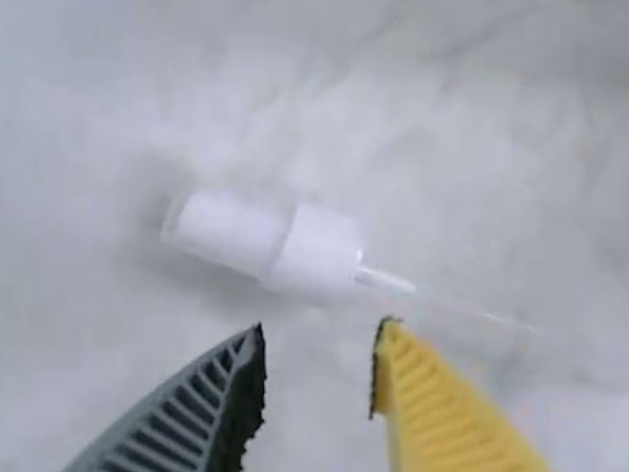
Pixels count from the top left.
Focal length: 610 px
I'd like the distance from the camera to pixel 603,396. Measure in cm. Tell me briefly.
Depth: 17.7cm.
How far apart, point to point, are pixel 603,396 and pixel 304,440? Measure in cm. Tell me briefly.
Just about 8.7cm.
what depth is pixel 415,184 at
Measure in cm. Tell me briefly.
Maybe 16.3cm.
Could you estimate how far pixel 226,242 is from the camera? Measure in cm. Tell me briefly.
Roughly 15.3cm from the viewpoint.
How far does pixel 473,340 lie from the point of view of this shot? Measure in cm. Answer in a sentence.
The camera is 16.7cm from pixel 473,340.
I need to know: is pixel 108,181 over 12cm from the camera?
Yes
